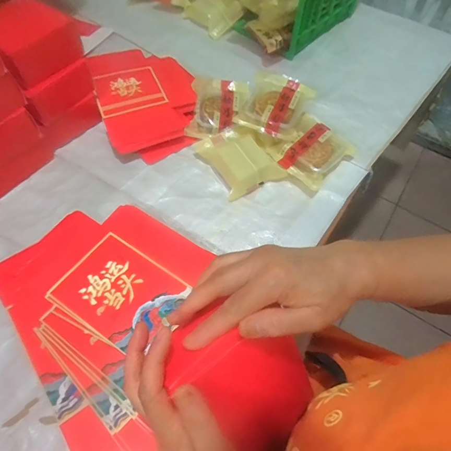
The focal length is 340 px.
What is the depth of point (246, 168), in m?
0.559
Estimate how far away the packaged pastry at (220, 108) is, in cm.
64.2
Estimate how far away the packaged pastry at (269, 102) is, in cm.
60.0
